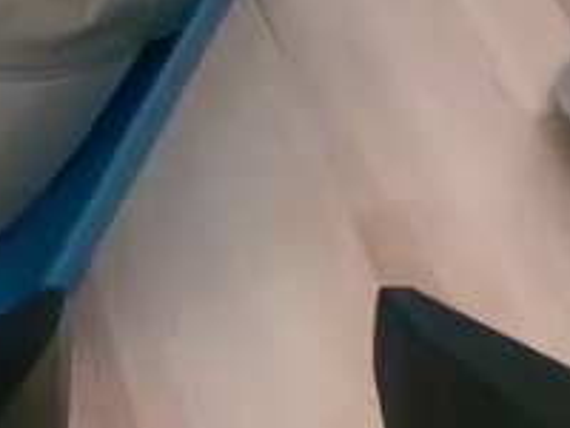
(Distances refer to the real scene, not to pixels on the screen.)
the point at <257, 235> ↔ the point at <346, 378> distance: 0.07 meters
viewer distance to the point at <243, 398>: 0.35 meters
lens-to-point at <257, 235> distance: 0.38 meters
